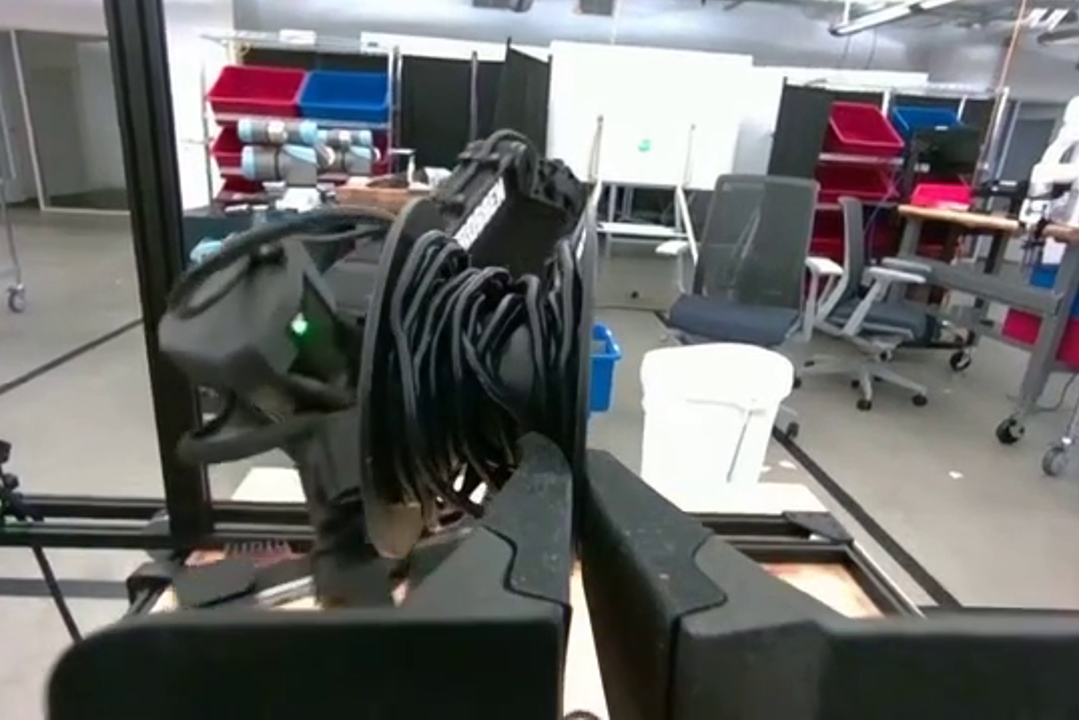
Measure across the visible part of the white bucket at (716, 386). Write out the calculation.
Physical size ≈ 36.1 cm
Edges: (644, 427), (771, 427)
Size in the image = 771 - 644 = 127 px
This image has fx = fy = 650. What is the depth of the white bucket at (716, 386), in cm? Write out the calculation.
Distance from the camera = focal length · physical size / size in the image = 650 · 36.1 / 127 = 184.8 cm
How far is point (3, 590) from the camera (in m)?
1.717
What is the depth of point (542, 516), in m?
0.077
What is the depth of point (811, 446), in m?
2.850
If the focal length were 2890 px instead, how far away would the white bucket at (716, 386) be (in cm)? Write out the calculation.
Distance from the camera = focal length · physical size / size in the image = 2890 · 36.1 / 127 = 821.5 cm
